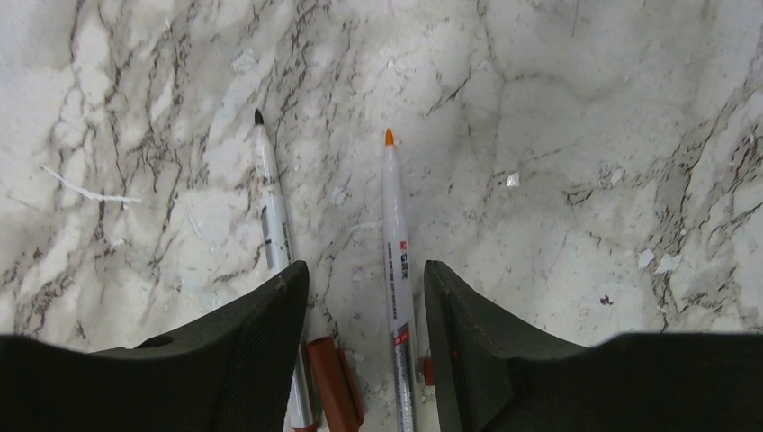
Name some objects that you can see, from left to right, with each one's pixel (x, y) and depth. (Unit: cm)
white marker pen: [276, 235]; 15.6 cm
reddish-brown marker cap: [341, 403]; 15.4 cm
white marker pen: [399, 283]; 15.5 cm

